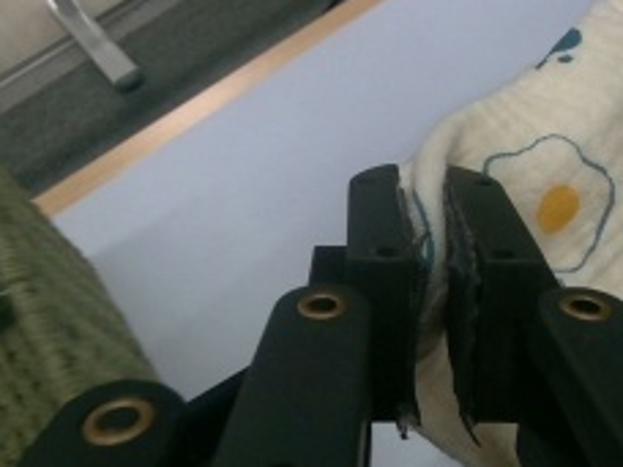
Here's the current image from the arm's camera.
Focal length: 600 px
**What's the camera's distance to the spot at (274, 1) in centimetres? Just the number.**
150.4

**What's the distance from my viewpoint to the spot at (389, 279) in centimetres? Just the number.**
8.4

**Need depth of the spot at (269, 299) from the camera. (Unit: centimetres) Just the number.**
30.7

